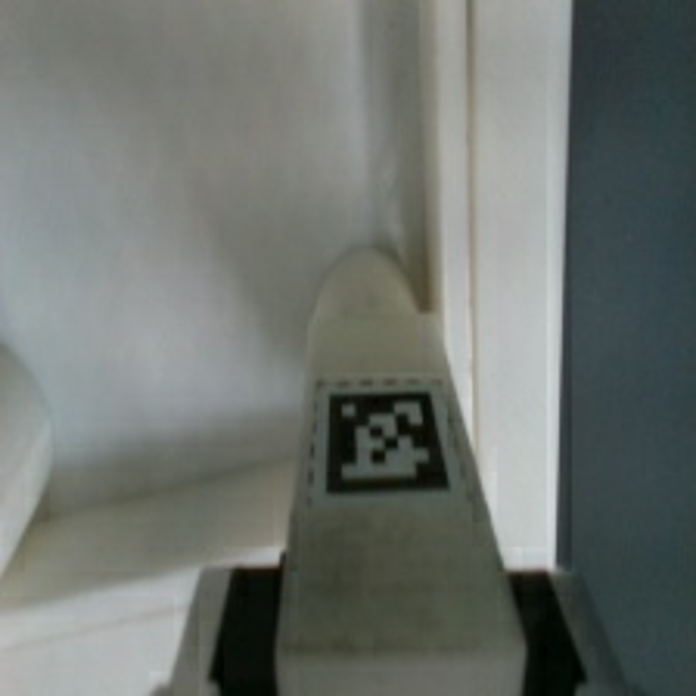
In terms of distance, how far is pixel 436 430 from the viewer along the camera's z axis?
0.277ft

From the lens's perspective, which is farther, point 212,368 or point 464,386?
point 212,368

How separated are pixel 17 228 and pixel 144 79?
45 mm

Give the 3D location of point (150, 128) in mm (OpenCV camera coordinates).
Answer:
(-55, -33, 134)

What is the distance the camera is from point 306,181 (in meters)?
0.138

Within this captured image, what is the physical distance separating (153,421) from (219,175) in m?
0.050

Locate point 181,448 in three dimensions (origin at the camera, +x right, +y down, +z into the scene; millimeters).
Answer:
(-54, 19, 156)

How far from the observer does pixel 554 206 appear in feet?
0.373

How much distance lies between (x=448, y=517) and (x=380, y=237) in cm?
7.7

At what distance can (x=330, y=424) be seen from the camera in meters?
0.086

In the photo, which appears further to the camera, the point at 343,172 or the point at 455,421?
the point at 343,172

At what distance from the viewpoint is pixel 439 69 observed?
0.107 meters

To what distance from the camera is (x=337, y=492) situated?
7.6 centimetres

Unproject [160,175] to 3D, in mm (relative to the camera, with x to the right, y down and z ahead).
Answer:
(-54, -26, 137)

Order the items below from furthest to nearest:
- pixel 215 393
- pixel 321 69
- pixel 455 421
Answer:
pixel 215 393, pixel 321 69, pixel 455 421

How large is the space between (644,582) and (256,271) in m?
0.149

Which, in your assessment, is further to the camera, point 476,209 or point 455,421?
point 476,209

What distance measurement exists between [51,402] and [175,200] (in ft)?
0.180

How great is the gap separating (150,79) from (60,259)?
4.1 cm

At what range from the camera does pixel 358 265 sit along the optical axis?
0.454ft

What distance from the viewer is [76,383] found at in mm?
150

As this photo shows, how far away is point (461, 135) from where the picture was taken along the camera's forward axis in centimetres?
11.0

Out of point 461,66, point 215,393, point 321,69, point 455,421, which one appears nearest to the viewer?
point 455,421
